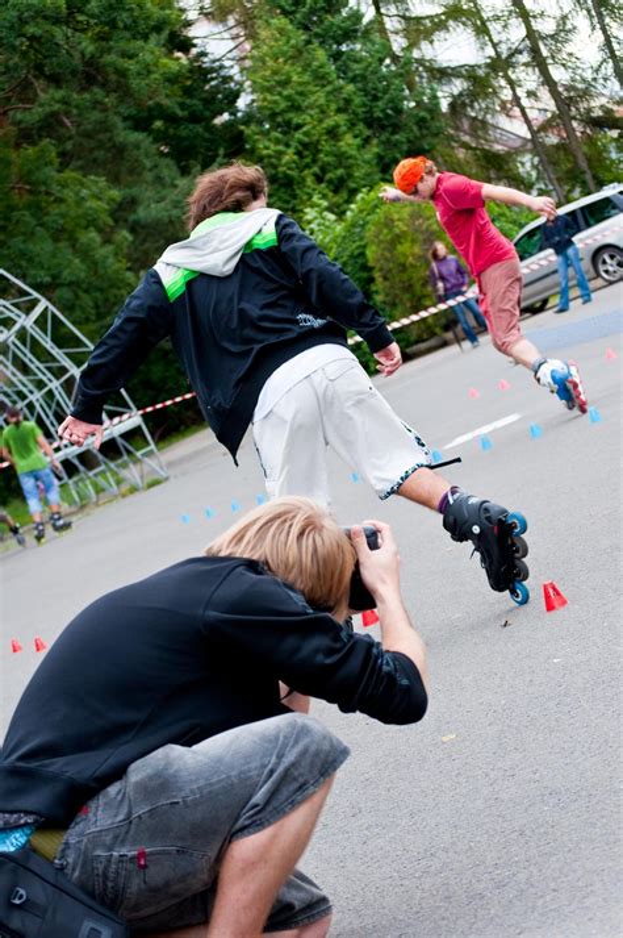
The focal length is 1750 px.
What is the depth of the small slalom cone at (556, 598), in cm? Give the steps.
Opposite edges: (549, 581), (557, 610)
Real span ≈ 11.2 cm
Apparent span = √((557 - 549)² + (610 - 581)²) = 30 px
Depth = focal length × real span / apparent span = 1750 × 11.2 / 30 = 653.3 cm
